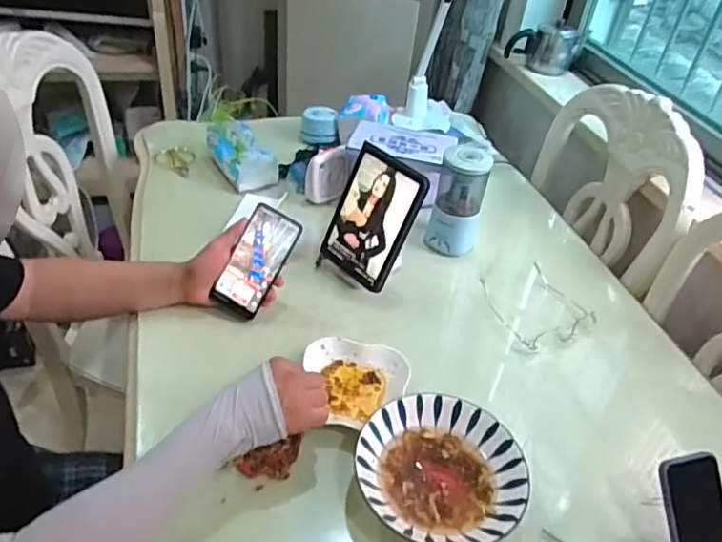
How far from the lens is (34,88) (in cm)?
110.0

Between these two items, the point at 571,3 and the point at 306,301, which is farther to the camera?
the point at 571,3

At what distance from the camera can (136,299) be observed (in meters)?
0.848

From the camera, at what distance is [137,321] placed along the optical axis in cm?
87.2

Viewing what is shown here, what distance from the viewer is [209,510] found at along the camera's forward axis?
25.49 inches

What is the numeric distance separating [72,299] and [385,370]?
17.89 inches

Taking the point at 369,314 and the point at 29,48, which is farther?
the point at 29,48

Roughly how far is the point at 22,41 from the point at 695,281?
1301 millimetres

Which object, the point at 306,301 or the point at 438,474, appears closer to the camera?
the point at 438,474

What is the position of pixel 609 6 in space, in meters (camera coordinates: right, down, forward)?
(0.659, -0.700, 1.552)

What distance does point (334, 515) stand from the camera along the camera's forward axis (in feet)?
2.157

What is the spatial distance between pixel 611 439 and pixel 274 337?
2.881ft

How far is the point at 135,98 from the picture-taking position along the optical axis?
166.3 cm

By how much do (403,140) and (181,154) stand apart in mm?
465

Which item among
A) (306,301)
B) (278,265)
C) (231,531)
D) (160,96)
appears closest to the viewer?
(231,531)

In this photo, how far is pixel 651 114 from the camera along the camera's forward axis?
1035mm

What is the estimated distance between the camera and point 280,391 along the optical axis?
2.118 feet

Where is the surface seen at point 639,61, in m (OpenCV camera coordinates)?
(0.730, -0.549, 1.537)

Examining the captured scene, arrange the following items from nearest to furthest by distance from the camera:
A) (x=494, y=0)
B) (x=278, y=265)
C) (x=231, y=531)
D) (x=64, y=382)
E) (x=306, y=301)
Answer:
(x=231, y=531)
(x=278, y=265)
(x=306, y=301)
(x=64, y=382)
(x=494, y=0)

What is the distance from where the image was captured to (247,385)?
647 millimetres

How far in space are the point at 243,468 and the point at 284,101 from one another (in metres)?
1.382

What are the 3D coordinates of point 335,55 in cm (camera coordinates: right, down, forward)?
(-7.9, -65.7, 179.0)

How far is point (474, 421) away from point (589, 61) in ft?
3.757
